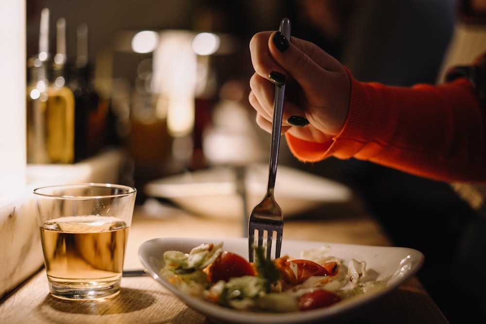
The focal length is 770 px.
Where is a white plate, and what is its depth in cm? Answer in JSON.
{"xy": [227, 198], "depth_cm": 96.6}
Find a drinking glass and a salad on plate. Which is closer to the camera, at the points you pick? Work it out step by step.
Drinking glass: at (84, 237), depth ≈ 58.6 cm
Salad on plate: at (267, 279), depth ≈ 52.6 cm
Depths: 52.6 < 58.6
Closer to the camera: salad on plate
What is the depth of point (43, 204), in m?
0.586
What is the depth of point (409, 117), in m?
0.751
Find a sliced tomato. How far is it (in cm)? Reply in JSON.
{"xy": [311, 269], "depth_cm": 58.0}
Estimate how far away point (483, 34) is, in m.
1.088
